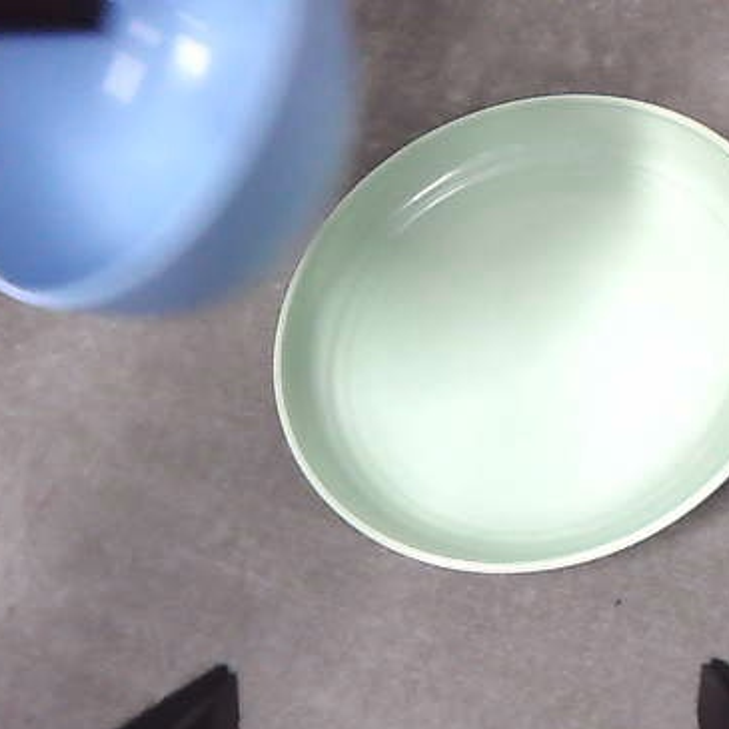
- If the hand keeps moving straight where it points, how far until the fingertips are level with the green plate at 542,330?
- ~0.245 m
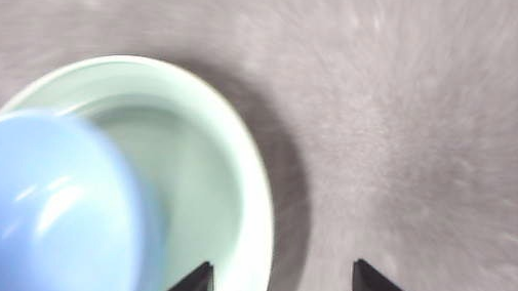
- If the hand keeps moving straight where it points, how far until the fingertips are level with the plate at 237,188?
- ~0.110 m
